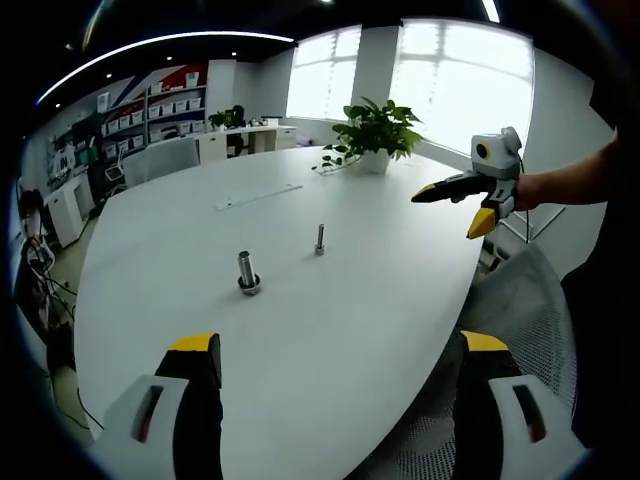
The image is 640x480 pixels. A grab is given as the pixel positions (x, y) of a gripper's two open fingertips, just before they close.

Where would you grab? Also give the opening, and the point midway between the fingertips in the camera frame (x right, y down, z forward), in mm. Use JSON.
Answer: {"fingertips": [[227, 275], [266, 269]], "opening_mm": 58, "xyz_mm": [-118, 39, 279]}

